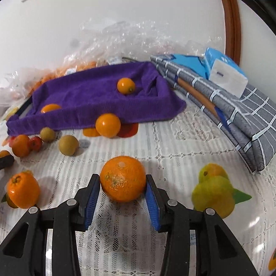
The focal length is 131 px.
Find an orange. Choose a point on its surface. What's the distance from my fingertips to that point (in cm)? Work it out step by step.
Where the fingertips would meet: at (122, 180), depth ≈ 12.9 cm
Orange: at (123, 178), depth ≈ 9.6 cm
Ahead = object depth - fingertip depth = 9.6 - 12.9 = -3.3 cm
Right of the fingertips ≈ 0.0 cm
Down from the fingertips ≈ -1.1 cm
Straight-line distance = sqrt(ahead^2 + right^2 + down^2) = sqrt((-3.3)^2 + 0.0^2 + (-1.1)^2) = 3.5 cm
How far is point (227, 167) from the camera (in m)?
0.115
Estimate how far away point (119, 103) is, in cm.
16.5
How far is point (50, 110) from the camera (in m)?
0.204
